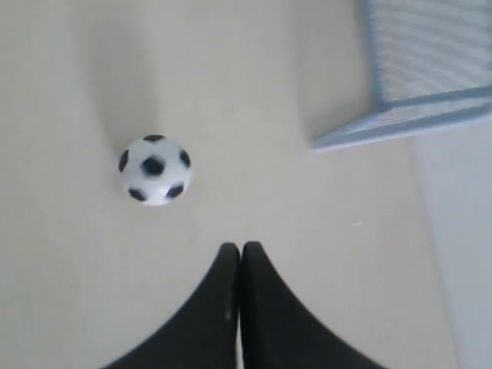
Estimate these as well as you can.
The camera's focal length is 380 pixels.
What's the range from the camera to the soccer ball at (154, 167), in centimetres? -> 19 centimetres
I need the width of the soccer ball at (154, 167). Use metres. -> 0.04 metres
